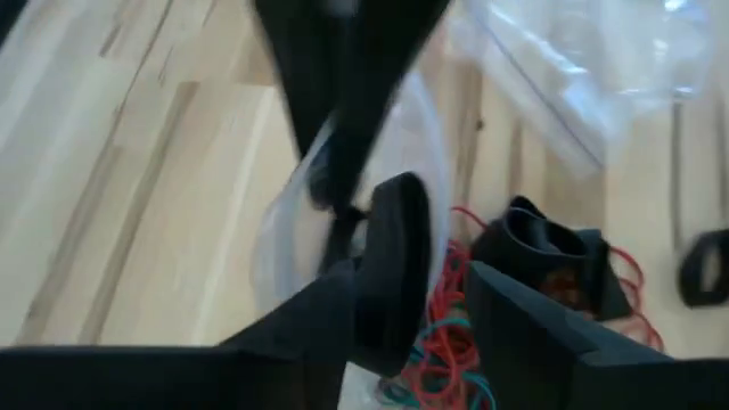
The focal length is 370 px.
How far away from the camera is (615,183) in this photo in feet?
0.879

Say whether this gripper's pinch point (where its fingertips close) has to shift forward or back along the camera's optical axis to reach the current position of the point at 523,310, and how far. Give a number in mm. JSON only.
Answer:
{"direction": "back", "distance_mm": 40}

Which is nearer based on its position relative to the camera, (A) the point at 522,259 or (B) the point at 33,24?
(A) the point at 522,259

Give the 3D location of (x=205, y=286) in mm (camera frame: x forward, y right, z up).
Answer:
(261, -115, -55)

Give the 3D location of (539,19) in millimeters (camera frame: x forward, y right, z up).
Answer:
(317, 149, 164)

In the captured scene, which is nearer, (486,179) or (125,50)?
(486,179)

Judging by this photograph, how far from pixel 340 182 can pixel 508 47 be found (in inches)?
10.90

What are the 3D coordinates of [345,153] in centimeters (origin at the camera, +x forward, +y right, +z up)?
(9.5, -0.6, 1.4)

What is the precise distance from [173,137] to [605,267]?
0.330 meters

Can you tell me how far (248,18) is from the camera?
1.103 feet

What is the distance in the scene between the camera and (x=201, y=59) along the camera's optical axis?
324 mm

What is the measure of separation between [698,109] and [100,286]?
1.539 ft

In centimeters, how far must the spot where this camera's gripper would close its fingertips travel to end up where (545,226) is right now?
15.3

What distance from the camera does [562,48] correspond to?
1.003 ft

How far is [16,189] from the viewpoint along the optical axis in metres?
0.292

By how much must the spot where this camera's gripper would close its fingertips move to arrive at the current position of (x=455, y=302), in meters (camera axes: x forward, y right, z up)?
(0.127, 0.046, -0.041)

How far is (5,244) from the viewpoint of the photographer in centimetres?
27.8

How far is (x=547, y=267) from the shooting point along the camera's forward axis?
22.0 centimetres

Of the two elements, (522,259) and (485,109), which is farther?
(485,109)

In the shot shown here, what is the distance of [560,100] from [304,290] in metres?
0.288

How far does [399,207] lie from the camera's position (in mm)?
103

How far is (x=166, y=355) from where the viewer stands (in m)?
0.034

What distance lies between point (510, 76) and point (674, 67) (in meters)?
0.131

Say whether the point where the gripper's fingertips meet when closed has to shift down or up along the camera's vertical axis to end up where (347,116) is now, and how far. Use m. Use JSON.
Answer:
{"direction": "up", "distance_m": 0.041}

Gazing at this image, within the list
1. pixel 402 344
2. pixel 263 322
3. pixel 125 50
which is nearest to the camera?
pixel 263 322

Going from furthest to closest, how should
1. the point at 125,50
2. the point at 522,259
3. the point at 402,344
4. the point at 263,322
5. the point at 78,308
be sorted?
the point at 125,50
the point at 78,308
the point at 522,259
the point at 402,344
the point at 263,322

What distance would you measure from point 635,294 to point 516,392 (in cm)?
22.5
